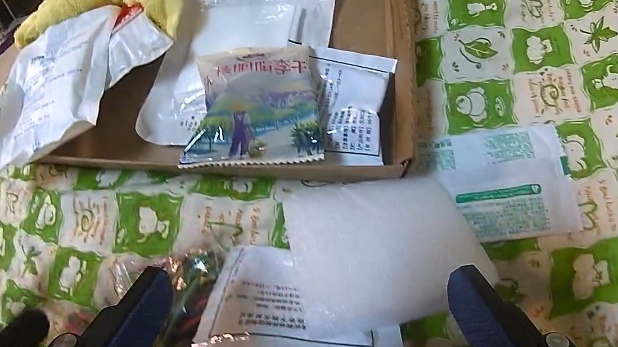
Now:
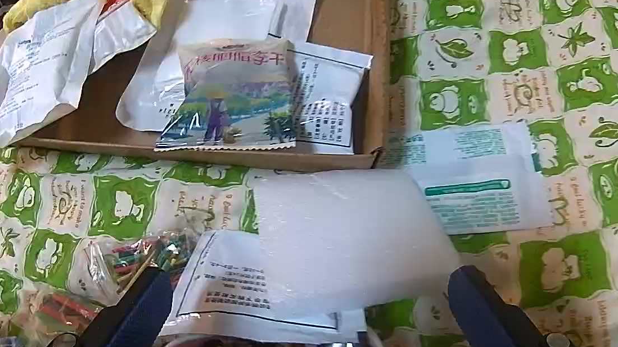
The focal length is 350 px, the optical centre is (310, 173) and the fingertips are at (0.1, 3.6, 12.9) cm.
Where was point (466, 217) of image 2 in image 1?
[498, 224]
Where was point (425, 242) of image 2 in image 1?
[458, 254]
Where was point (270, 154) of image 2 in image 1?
[299, 167]
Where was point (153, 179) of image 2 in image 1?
[177, 195]
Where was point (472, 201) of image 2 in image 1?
[503, 207]
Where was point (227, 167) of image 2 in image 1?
[253, 180]
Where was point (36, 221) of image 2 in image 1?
[58, 239]
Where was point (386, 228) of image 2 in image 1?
[418, 240]
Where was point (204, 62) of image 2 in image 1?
[225, 73]
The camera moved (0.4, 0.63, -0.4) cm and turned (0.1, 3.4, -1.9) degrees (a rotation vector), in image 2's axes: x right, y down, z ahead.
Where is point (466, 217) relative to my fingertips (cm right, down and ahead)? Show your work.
In image 1: (498, 224)
Lens distortion: too large to triangulate
Depth ~ 16.7 cm
Right of the camera ~ 8.0 cm
Down from the camera ~ 2.3 cm
From the fingertips = (right, down, depth) - fingertips = (8.0, 2.3, 16.7) - (0.1, 3.6, 12.9) = (7.9, -1.3, 3.8) cm
Between the fingers? no
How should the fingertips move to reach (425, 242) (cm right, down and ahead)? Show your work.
In image 1: (458, 254)
Lens distortion: too large to triangulate
Depth ~ 14.3 cm
Right of the camera ~ 5.0 cm
Down from the camera ~ 3.0 cm
From the fingertips = (right, down, depth) - fingertips = (5.0, 3.0, 14.3) - (0.1, 3.6, 12.9) = (4.9, -0.6, 1.4) cm
Between the fingers? maybe
